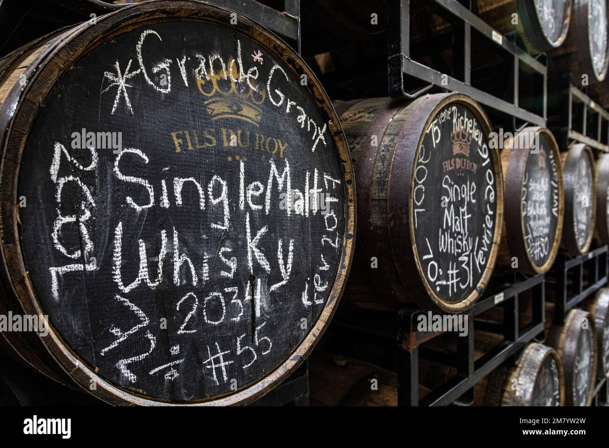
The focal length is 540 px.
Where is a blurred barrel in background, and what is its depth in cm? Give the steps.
Pixel: (531, 200)
Edges: (530, 272), (533, 127)
Size in the image = sqrt((533 - 530)**2 + (272 - 127)**2) = 145 px
True size ~ 53.5 cm
Depth = focal length * true size / size in the image = 540 * 53.5 / 145 = 199.2 cm
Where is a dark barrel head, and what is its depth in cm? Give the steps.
Pixel: (456, 203)
Edges: (454, 310), (456, 95)
Size in the image = sqrt((456 - 454)**2 + (310 - 95)**2) = 215 px
True size ~ 60.8 cm
Depth = focal length * true size / size in the image = 540 * 60.8 / 215 = 152.7 cm
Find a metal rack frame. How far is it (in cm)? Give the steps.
Pixel: (466, 345)
Edges: (398, 390), (544, 297)
Size in the image = sqrt((544 - 398)**2 + (390 - 297)**2) = 173 px
True size ~ 56.7 cm
Depth = focal length * true size / size in the image = 540 * 56.7 / 173 = 177.0 cm
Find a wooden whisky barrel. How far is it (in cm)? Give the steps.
Pixel: (422, 201)
Edges: (419, 99), (428, 307)
Size in the image = sqrt((428 - 419)**2 + (307 - 99)**2) = 208 px
True size ~ 55.5 cm
Depth = focal length * true size / size in the image = 540 * 55.5 / 208 = 144.1 cm
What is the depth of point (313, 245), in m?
1.174
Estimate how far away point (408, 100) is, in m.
1.472
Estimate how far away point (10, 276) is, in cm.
79.4
